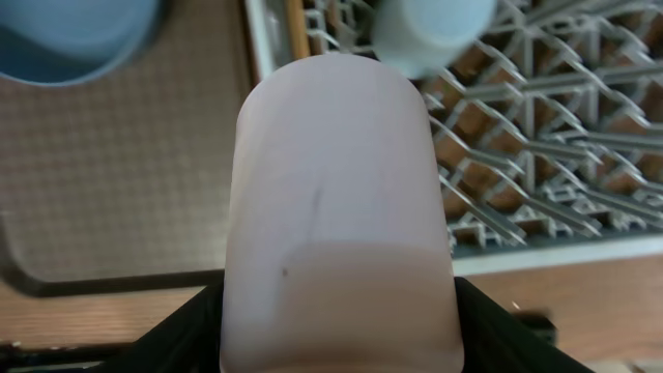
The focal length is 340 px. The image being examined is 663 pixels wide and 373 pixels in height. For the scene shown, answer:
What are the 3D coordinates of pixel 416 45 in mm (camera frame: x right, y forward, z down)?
(57, 214, -89)

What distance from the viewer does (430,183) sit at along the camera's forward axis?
3.41 inches

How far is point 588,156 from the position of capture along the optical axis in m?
0.302

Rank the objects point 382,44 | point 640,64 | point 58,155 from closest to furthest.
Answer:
point 382,44, point 640,64, point 58,155

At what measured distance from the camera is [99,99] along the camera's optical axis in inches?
12.70

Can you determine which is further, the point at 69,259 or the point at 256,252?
the point at 69,259

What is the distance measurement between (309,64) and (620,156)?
33.8cm

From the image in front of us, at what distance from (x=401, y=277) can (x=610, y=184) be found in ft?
1.141

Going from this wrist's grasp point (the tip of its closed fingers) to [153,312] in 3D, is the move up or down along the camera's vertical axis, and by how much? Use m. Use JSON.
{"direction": "down", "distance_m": 0.108}

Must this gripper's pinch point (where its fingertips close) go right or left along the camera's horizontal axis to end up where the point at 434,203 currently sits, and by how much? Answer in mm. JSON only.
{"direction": "right", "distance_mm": 27}

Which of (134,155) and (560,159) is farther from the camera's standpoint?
(134,155)

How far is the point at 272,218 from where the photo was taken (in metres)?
0.075

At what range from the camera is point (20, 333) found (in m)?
0.385

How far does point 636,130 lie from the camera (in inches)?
11.77

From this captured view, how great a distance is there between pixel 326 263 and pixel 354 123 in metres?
0.035

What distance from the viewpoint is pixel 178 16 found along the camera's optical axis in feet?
1.000

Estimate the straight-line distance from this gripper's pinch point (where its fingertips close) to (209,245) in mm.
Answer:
286

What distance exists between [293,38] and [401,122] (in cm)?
22.3

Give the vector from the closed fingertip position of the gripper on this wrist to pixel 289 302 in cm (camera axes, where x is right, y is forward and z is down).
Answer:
(-0.7, -2.9, -1.2)

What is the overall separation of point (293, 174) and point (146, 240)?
336mm

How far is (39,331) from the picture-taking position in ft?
1.258

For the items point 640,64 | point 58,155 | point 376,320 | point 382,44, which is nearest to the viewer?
point 376,320

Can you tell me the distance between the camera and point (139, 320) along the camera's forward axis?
0.377m

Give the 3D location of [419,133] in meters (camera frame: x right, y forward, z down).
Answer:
(0.025, 0.094, -0.014)

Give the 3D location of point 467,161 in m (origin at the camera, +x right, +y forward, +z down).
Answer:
(0.129, 0.312, -0.022)

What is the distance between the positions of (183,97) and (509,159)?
12.16 inches

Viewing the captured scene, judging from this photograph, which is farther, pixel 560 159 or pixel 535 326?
pixel 535 326
